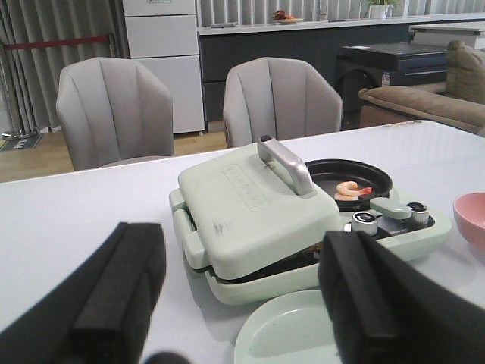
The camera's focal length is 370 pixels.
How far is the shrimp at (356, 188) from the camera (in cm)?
60.3
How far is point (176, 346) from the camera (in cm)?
41.3
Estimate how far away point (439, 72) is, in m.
2.126
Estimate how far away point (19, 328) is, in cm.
6.7
